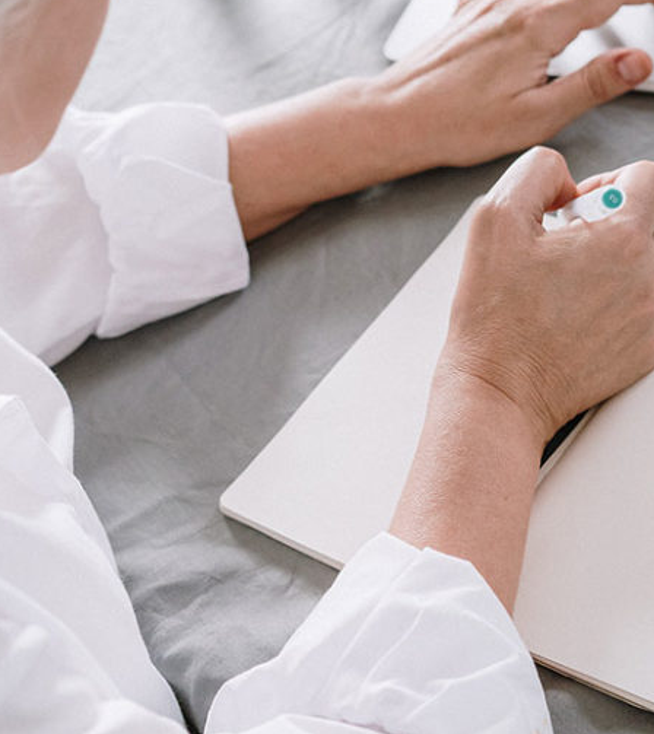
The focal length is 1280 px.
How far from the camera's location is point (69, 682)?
50 cm

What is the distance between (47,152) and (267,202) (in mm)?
156

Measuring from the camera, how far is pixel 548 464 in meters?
0.66

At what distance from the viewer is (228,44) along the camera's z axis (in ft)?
3.33

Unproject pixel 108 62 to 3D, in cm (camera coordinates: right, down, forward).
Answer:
(-18, -25, 105)

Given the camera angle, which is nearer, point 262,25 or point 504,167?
point 504,167

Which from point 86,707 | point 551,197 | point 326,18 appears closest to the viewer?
point 86,707

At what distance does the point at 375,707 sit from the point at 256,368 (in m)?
0.28

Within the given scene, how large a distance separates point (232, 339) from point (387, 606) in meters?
0.28

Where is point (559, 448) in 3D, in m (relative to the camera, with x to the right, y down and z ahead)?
(0.12, 0.04, 0.66)

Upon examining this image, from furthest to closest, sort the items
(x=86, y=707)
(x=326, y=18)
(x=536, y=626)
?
(x=326, y=18) → (x=536, y=626) → (x=86, y=707)

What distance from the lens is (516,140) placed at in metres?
0.84

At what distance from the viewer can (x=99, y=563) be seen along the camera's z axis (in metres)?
0.61

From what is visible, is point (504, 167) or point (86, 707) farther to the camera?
point (504, 167)

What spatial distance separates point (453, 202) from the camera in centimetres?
83

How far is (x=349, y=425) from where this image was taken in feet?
2.33

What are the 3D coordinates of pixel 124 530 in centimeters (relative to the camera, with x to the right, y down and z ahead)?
(-11, 9, 71)

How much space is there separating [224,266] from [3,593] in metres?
0.37

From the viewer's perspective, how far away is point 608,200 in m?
0.71

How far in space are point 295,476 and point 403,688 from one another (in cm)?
18

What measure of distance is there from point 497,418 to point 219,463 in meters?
0.17

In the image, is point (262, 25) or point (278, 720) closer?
point (278, 720)

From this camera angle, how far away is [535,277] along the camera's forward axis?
695 millimetres
